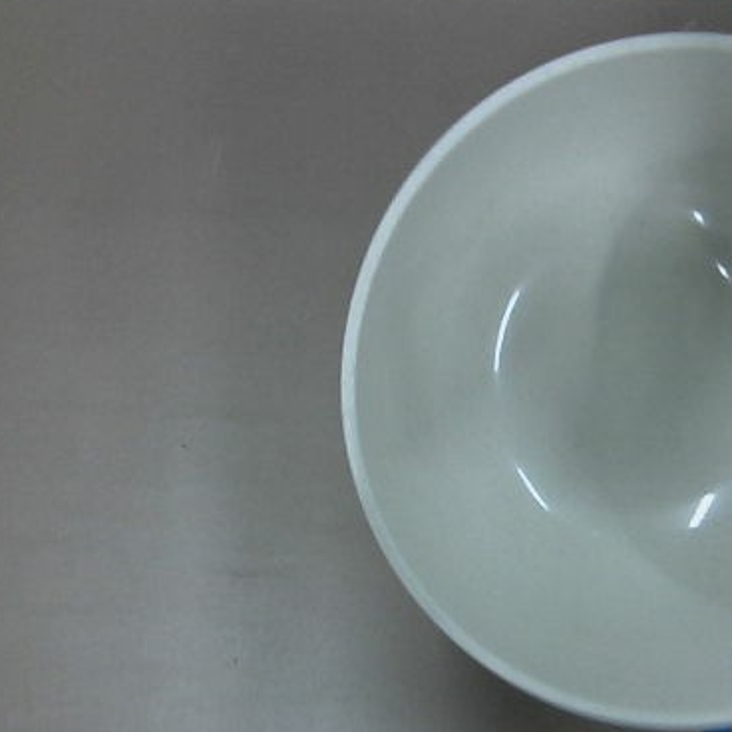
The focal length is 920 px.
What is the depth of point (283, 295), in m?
0.270
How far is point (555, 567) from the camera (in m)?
0.259
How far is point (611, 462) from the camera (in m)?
0.276
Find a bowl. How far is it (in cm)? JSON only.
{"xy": [685, 353], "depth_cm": 27.1}
